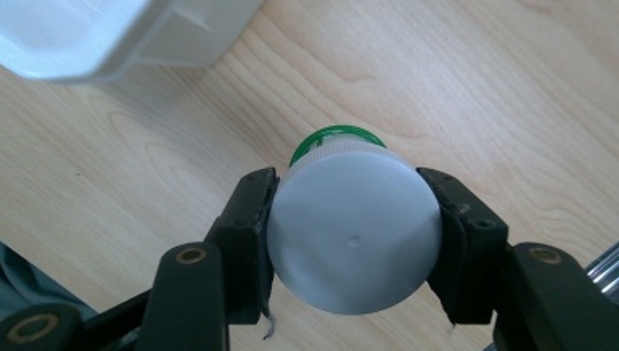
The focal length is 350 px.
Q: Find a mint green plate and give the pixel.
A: There isn't a mint green plate in this view.
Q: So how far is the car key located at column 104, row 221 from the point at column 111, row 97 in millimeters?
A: This photo doesn't show any car key.
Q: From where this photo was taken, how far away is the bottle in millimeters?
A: about 81 millimeters
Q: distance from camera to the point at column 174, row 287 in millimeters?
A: about 61 millimeters
